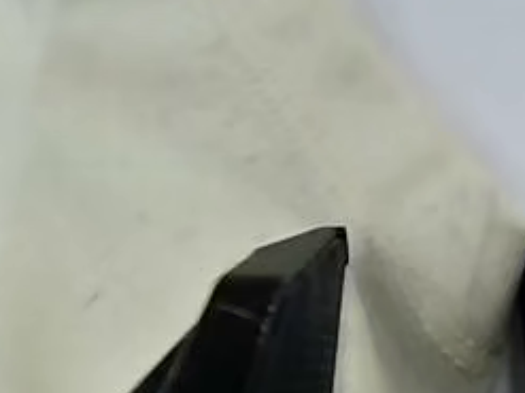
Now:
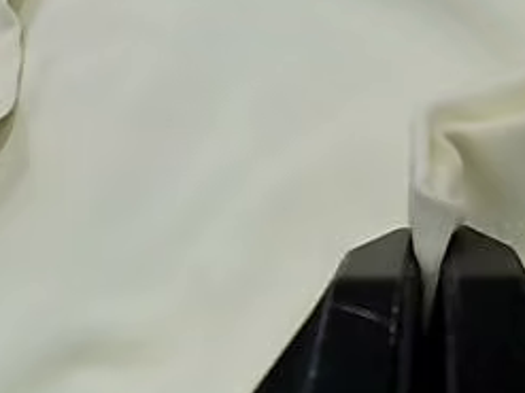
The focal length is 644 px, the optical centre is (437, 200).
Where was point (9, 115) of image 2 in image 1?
out of view
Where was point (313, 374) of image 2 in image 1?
on the gripper
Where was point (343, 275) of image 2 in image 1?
on the gripper
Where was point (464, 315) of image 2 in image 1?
on the gripper
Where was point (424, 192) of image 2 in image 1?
moved
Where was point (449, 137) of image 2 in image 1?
moved
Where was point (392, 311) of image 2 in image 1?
on the gripper
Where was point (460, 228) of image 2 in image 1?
on the gripper
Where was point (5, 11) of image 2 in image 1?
out of view
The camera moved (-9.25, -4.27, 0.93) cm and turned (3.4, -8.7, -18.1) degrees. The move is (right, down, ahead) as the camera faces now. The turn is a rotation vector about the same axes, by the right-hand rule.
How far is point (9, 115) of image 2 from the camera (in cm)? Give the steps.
In image 1: out of view, so can't triangulate
Estimated depth ≈ 25.6 cm
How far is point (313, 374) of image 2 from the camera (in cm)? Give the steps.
In image 1: it moves with the camera, so can't triangulate
Estimated depth ≈ 6.5 cm
